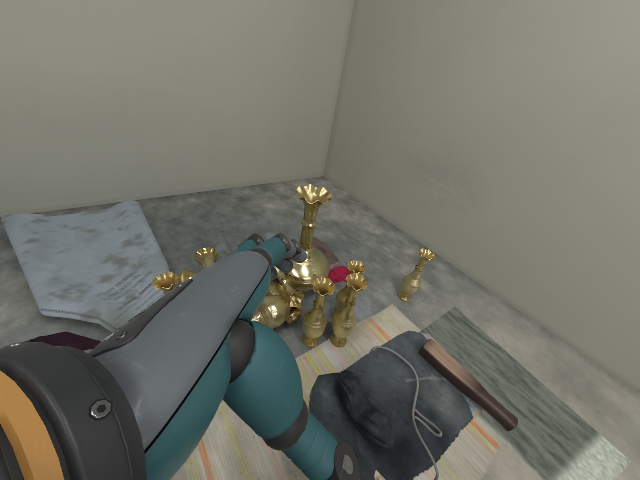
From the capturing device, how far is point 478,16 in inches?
42.09

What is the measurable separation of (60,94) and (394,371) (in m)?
1.647

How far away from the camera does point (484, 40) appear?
107.3 centimetres

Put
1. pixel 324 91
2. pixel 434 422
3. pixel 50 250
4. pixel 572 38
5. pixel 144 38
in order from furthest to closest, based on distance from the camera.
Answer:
pixel 324 91
pixel 144 38
pixel 50 250
pixel 572 38
pixel 434 422

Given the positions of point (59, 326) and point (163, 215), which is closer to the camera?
point (59, 326)

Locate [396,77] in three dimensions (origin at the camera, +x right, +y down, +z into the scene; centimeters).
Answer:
(44.6, -94.7, 143.3)

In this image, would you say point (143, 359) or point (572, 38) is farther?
point (572, 38)

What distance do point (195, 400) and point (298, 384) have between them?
46 millimetres

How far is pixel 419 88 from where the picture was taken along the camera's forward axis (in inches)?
52.90

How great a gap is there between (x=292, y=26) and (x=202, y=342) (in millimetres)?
1839

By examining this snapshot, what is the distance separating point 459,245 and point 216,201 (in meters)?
1.484

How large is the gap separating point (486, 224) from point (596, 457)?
891mm

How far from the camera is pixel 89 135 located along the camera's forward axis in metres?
1.173

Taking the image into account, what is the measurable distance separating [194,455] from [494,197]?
1485mm

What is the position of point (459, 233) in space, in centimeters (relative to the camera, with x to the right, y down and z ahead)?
(77.3, -3.6, 136.2)

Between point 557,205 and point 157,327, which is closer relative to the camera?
point 157,327

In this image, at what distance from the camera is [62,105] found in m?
1.071

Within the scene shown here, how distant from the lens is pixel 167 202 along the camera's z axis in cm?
147.4

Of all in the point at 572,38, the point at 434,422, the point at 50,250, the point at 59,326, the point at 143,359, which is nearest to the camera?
the point at 143,359

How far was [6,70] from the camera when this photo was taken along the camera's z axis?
0.939 m

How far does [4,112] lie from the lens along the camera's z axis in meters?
0.991

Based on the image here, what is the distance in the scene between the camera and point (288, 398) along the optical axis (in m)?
0.097

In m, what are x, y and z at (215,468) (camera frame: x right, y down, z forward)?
(-0.253, 0.552, 0.594)
